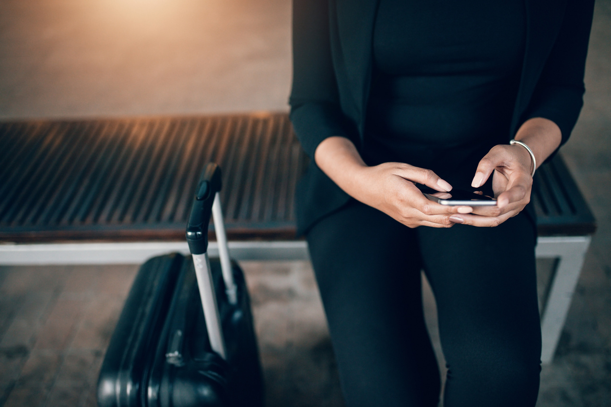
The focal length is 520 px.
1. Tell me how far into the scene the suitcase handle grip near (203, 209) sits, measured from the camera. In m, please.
0.766 m
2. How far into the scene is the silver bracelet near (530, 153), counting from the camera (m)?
0.823 m
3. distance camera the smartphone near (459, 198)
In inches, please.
27.9 in
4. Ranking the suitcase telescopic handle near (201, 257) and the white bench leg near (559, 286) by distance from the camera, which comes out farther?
the white bench leg
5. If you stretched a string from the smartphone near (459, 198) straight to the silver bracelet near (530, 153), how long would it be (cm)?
20.0 cm
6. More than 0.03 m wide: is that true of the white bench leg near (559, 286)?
yes
